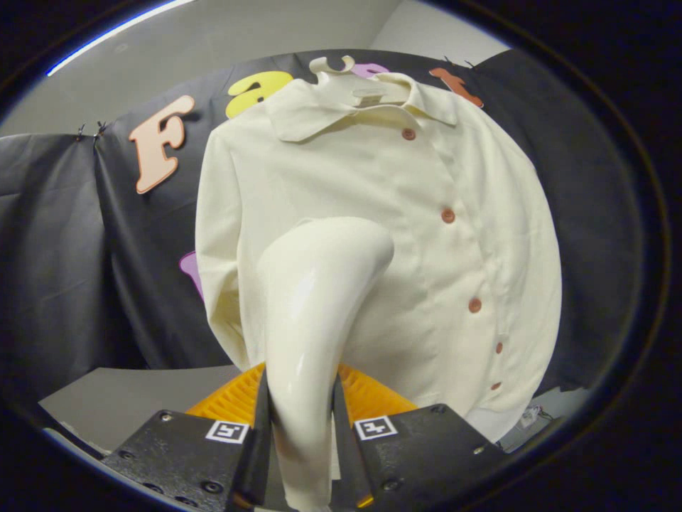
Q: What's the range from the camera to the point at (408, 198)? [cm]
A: About 20.2 cm
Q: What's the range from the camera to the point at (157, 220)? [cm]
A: About 47.2 cm
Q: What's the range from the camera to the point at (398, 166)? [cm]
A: About 20.2 cm
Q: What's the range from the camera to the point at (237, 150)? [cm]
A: About 19.8 cm
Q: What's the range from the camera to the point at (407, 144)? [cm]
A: About 20.3 cm
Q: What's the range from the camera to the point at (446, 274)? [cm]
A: About 20.0 cm
